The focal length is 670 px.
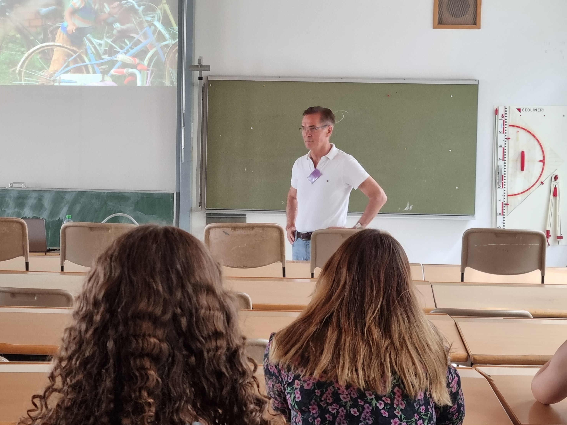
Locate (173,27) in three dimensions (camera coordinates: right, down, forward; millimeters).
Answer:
(-969, -1635, 5801)

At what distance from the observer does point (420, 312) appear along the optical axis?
1628 mm

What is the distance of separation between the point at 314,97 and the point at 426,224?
1495mm

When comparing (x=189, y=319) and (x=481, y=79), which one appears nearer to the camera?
(x=189, y=319)

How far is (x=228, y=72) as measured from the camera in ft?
19.2

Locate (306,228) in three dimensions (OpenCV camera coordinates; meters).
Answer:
(0.16, 0.11, 4.75)

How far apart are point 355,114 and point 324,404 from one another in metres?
4.51

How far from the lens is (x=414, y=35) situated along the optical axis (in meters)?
5.79

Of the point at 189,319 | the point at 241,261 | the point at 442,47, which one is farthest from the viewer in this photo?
the point at 442,47

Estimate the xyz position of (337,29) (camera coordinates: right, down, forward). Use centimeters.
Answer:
(47, -159, 579)

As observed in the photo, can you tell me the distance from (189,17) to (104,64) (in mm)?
879

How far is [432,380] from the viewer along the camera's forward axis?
1571mm

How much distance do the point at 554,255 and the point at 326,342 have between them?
16.3 ft

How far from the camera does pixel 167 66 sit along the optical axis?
5849 mm

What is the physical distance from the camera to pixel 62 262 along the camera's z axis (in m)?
3.79

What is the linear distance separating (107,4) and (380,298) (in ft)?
16.4

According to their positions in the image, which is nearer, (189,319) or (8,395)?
(189,319)

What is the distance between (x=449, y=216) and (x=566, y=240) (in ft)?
3.35

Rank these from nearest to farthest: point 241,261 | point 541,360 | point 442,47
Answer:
point 541,360 → point 241,261 → point 442,47

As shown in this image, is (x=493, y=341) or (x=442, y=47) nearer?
(x=493, y=341)

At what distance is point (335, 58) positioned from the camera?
5.82 meters

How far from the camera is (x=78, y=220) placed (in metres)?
5.93

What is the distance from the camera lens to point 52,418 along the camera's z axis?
3.09 feet
